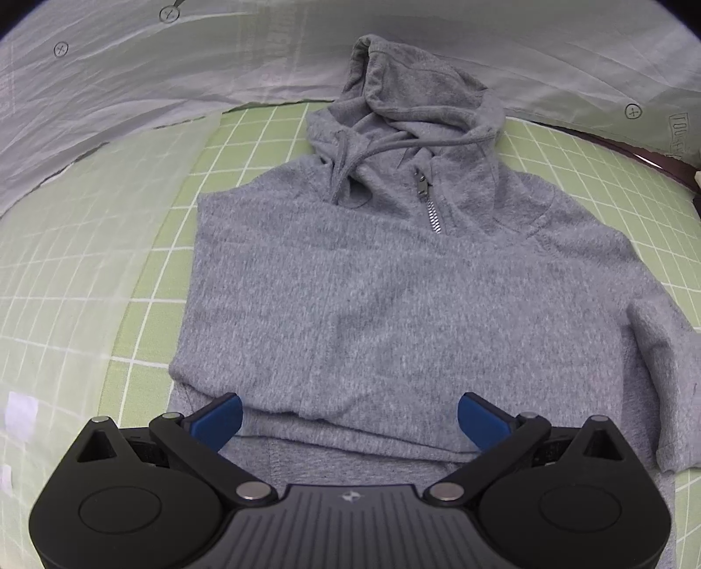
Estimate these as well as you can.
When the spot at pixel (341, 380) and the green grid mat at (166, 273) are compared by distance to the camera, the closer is the spot at pixel (341, 380).
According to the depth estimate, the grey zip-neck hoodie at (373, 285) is 7.4 inches from the camera.
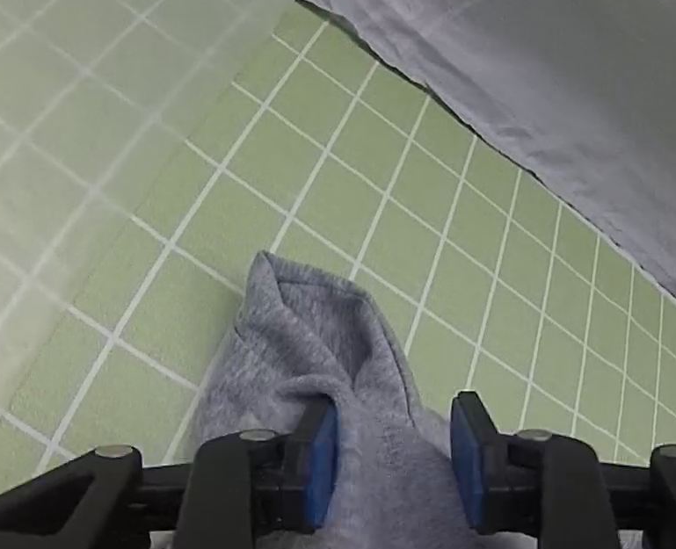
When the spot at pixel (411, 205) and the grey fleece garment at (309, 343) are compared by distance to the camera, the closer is the grey fleece garment at (309, 343).
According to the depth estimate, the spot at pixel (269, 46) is 12.9 inches from the camera.
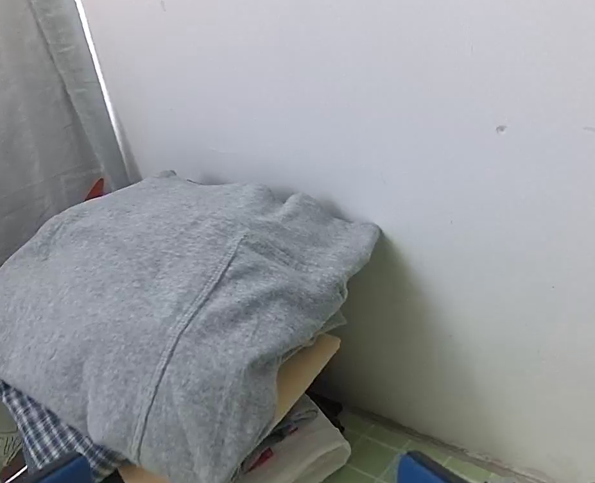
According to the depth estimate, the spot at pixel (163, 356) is 10.1 inches from the camera.
